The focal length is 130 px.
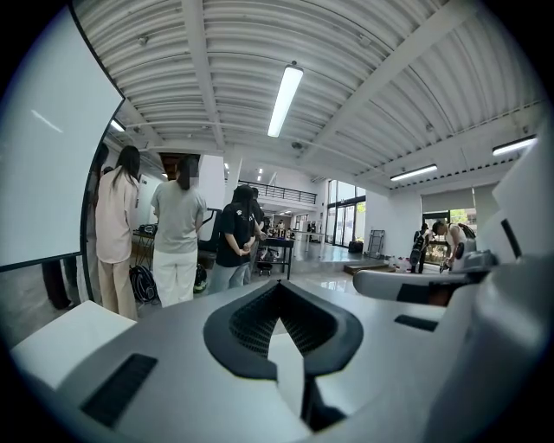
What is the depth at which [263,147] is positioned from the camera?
278.6 cm

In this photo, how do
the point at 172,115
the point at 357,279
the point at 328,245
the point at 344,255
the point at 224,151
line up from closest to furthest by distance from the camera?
the point at 357,279, the point at 172,115, the point at 224,151, the point at 344,255, the point at 328,245

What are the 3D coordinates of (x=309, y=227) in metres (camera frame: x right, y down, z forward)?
(1.114, 0.278, 4.467)

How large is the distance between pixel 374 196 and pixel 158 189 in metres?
5.645

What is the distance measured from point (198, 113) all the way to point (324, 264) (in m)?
4.209

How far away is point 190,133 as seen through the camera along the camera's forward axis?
7.337ft

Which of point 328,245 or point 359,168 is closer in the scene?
point 359,168

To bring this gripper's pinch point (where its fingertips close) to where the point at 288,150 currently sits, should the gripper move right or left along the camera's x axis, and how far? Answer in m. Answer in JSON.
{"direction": "right", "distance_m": 0.253}

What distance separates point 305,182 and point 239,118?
2.974 metres

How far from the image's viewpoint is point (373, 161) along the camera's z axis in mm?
2486

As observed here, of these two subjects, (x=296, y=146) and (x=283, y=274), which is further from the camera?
(x=283, y=274)

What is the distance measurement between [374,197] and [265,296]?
551.5 centimetres

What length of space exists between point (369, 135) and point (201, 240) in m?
4.149

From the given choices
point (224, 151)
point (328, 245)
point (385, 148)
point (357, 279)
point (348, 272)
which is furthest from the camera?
point (328, 245)

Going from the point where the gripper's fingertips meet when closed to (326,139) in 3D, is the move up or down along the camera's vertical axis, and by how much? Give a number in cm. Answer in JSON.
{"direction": "up", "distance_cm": 145.7}

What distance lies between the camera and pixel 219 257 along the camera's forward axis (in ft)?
3.419

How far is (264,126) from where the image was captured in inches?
81.18

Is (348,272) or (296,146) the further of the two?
(348,272)

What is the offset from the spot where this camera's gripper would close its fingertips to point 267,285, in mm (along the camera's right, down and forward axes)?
(-15, -3, -15)

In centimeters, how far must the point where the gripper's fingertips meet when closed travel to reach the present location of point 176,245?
98.8

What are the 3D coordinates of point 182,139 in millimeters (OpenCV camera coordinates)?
(-2231, -1888, 2379)

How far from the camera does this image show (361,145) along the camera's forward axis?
209.4cm

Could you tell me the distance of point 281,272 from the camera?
9.380ft

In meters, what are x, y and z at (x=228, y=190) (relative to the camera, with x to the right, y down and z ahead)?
(-1.066, -0.646, 2.743)

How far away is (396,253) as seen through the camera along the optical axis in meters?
3.230

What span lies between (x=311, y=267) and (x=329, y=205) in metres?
2.561

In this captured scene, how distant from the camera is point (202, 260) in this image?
245.8 centimetres
